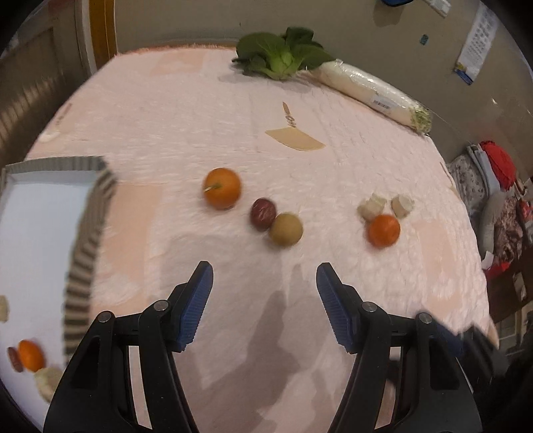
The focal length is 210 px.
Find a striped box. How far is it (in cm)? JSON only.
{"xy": [90, 233], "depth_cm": 11.7}
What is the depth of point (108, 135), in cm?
18.5
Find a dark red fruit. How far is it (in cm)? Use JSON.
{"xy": [262, 214], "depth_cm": 16.5}
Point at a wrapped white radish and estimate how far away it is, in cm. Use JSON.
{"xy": [370, 90], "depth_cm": 30.5}
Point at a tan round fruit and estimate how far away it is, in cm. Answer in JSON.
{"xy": [285, 230], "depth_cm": 15.7}
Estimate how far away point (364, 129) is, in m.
0.298
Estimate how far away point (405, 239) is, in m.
0.206
